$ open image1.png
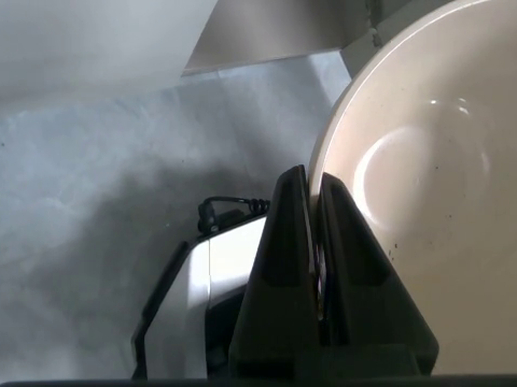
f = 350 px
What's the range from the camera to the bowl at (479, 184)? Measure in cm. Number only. 16.1
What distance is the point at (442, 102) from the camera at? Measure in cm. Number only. 15.3
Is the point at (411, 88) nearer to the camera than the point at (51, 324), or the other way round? point at (411, 88)
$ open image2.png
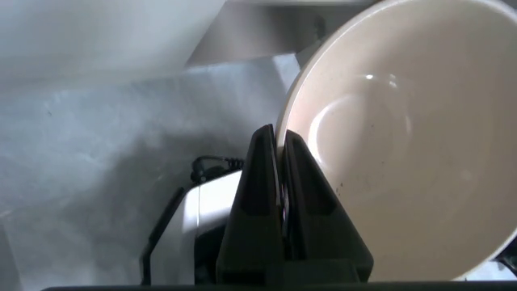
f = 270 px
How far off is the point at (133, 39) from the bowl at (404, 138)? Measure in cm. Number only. 39.3
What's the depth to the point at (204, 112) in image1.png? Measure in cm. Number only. 75.0
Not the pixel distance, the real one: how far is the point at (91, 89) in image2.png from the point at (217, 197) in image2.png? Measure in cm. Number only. 41.8
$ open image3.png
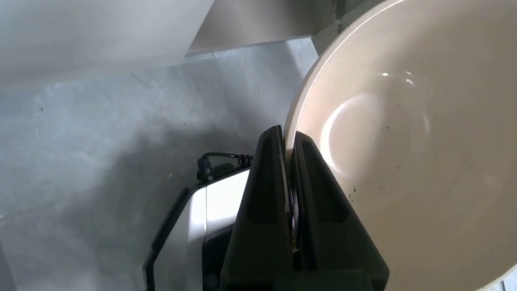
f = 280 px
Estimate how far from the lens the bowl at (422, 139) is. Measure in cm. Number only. 16.8
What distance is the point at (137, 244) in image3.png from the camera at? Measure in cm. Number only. 67.6
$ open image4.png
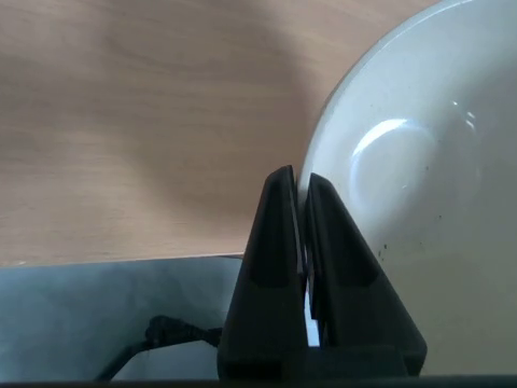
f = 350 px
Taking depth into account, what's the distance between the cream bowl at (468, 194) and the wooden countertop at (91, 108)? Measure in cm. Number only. 18.8
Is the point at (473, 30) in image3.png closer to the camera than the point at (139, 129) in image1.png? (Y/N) Y
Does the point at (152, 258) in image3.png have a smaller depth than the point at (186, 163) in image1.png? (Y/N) Y
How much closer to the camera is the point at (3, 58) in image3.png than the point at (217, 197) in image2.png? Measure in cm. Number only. 15.2
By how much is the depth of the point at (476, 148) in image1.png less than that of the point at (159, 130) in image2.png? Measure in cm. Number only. 55.3
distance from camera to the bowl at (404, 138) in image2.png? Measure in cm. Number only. 16.9
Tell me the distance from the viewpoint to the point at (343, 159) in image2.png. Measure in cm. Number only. 16.7
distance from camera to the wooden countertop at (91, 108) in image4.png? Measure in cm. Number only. 17.2
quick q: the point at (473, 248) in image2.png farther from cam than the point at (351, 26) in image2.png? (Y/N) Y
